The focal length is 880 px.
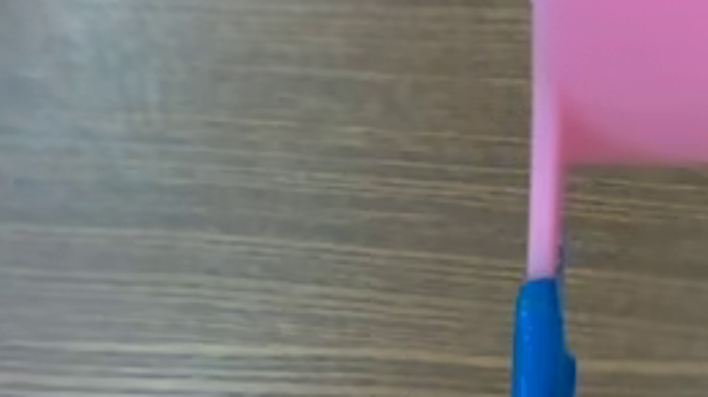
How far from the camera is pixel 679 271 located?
0.730 ft

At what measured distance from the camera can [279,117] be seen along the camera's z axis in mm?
244

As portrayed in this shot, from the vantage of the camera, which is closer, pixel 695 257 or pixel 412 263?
pixel 695 257

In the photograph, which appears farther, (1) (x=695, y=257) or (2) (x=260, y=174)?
(2) (x=260, y=174)

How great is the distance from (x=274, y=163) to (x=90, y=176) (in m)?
0.05

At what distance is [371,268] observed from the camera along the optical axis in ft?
0.81

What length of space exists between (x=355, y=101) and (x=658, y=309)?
0.10m

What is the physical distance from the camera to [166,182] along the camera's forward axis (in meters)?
0.26

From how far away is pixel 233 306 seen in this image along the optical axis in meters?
0.26

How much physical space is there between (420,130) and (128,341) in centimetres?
10.8

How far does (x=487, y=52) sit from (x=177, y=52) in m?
0.08

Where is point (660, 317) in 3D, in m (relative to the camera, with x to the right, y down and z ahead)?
(0.083, 0.032, 0.227)

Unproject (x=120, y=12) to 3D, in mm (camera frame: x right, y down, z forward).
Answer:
(-59, -49, 250)

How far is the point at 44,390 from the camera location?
0.28 m

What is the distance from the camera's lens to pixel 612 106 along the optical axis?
8.7cm

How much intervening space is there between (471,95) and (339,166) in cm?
4.1

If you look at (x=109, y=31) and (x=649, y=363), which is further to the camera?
(x=109, y=31)

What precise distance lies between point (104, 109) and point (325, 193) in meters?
0.06

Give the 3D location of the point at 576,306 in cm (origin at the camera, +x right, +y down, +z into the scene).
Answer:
(6.1, 3.0, 23.2)

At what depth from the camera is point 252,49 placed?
242mm

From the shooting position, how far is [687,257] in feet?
0.72
